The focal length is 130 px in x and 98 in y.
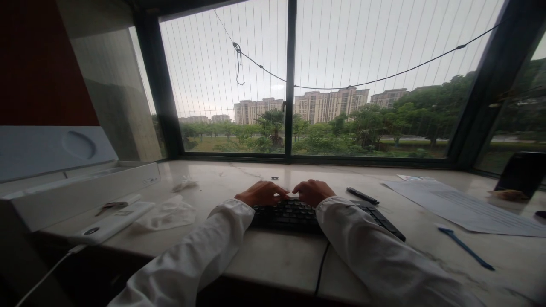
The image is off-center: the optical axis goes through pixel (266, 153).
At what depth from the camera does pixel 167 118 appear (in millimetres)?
1056

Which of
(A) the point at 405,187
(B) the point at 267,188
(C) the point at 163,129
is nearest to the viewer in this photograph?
(B) the point at 267,188

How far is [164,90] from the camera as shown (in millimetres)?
958

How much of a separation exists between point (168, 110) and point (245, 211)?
3.890 feet

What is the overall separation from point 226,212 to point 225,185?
1.016 ft

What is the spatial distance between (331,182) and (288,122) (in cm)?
51.3

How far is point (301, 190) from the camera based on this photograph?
35.2 cm

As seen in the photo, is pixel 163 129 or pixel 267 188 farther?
pixel 163 129

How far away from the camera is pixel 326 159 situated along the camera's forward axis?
0.88 meters

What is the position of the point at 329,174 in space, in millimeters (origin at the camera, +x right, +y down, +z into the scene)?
(321, 144, 670)

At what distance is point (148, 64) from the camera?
2.795 feet

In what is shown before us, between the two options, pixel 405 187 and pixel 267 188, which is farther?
pixel 405 187

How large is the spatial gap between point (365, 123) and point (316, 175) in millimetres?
8475

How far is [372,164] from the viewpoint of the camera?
2.783ft

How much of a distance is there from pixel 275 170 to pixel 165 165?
1052 mm

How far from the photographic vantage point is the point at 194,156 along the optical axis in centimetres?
122.0

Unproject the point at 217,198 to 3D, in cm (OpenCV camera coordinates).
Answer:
(-17.5, 22.1, 48.1)

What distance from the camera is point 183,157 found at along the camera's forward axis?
121.0 centimetres

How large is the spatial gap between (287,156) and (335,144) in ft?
16.33

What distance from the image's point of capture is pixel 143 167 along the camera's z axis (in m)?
0.59

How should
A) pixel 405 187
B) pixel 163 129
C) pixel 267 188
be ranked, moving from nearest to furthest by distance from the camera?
pixel 267 188 < pixel 405 187 < pixel 163 129

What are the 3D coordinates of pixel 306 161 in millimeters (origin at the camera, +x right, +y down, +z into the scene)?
(278, 82, 895)
